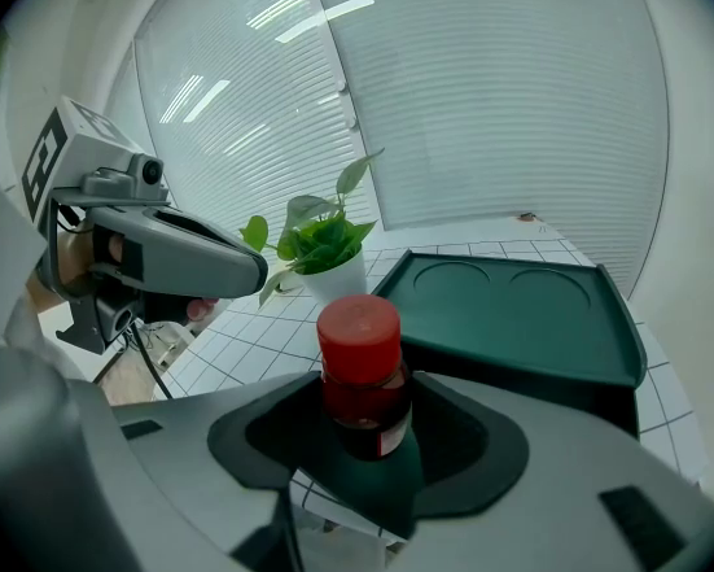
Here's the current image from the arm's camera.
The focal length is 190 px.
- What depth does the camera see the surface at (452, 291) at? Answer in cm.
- 19 centimetres
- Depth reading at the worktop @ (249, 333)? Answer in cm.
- 35 centimetres
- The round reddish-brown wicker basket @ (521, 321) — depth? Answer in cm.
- not in view
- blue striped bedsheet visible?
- no
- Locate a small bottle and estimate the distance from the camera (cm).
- (362, 385), 8 centimetres
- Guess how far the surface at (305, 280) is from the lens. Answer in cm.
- 27 centimetres
